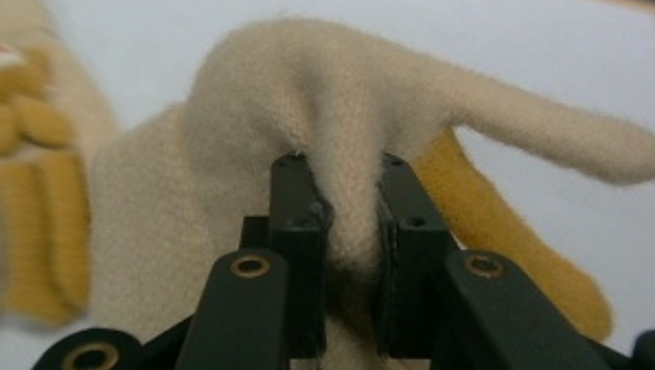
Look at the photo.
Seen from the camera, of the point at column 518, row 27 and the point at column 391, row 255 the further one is the point at column 518, row 27.
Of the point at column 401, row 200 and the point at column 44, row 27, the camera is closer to the point at column 401, row 200.
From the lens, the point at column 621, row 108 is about 0.27 metres away.
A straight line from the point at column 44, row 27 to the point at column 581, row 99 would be 0.30 metres long.
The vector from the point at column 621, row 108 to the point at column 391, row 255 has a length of 0.25 metres.
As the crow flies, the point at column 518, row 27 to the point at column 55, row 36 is 0.27 metres.
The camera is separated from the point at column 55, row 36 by 0.24 metres.
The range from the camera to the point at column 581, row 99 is 0.27 metres.
